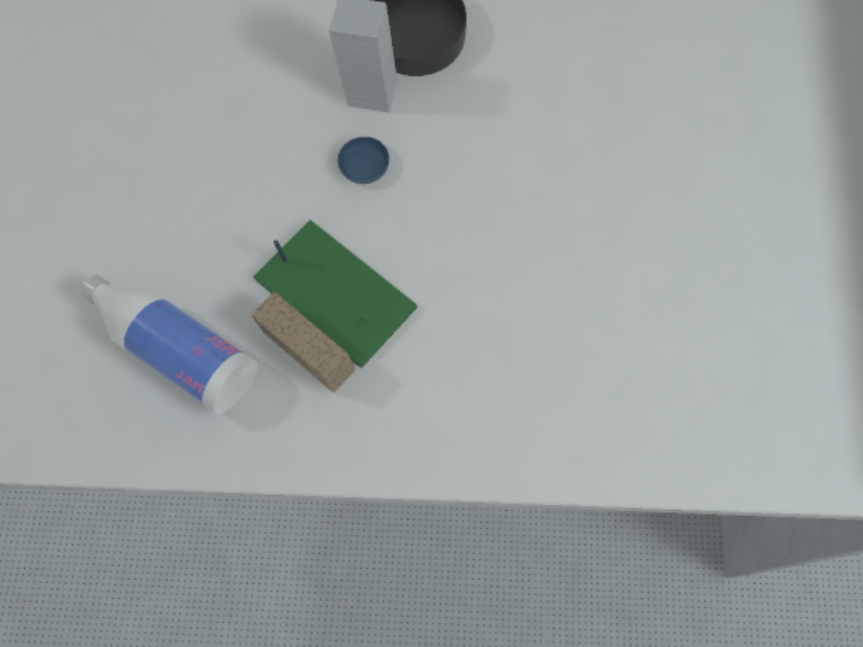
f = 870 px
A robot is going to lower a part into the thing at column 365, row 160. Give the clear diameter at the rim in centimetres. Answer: 6.1
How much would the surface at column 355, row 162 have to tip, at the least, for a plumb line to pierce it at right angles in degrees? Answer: 1
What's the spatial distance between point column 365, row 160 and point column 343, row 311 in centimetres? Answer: 20.2
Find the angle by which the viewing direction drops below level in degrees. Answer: 71
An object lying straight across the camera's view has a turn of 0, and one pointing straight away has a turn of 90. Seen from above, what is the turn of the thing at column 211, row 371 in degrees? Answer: 35
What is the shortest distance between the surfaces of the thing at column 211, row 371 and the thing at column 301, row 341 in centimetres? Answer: 3.2
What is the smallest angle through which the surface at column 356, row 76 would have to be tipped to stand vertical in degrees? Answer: 0
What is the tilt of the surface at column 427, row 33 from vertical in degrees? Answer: 90
